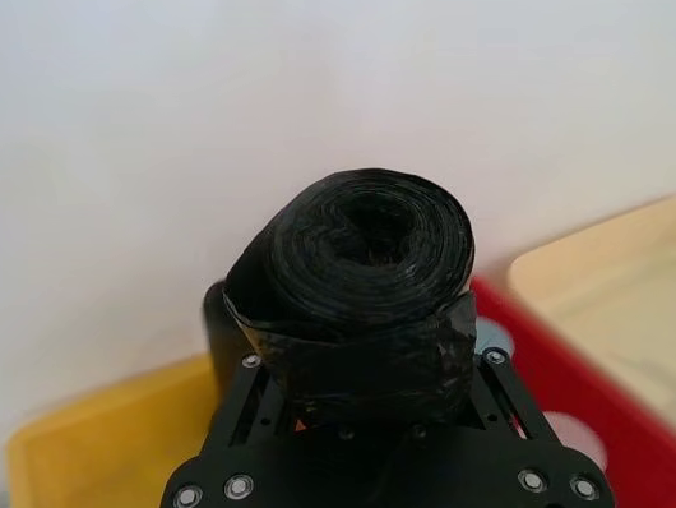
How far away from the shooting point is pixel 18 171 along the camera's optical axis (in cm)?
24.3

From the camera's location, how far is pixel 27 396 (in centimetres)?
31.2

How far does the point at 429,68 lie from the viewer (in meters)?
0.319

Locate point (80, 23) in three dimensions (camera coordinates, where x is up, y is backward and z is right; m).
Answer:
(0.100, -0.222, -0.111)

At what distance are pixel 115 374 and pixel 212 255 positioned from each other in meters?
0.106

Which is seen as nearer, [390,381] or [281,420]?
[390,381]

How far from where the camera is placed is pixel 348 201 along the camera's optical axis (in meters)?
0.105

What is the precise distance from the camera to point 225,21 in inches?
9.70

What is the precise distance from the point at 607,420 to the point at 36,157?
15.36 inches

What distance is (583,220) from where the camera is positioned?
518 mm

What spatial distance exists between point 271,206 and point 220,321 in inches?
3.71

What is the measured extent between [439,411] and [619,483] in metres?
0.318

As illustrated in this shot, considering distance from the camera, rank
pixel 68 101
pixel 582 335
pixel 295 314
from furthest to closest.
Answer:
pixel 582 335 > pixel 68 101 > pixel 295 314

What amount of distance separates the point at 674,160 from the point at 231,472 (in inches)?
23.96

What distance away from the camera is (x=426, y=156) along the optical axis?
360mm

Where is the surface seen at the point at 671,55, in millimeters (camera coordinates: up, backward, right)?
(177, -440, 298)

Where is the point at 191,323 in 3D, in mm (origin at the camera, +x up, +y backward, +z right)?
(-47, -343, -99)

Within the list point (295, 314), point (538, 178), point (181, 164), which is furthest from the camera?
point (538, 178)

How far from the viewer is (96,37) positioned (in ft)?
0.745

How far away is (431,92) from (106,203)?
21.0cm

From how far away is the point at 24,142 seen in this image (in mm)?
237

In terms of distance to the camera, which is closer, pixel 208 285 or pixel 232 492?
pixel 232 492

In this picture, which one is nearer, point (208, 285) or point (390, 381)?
point (390, 381)
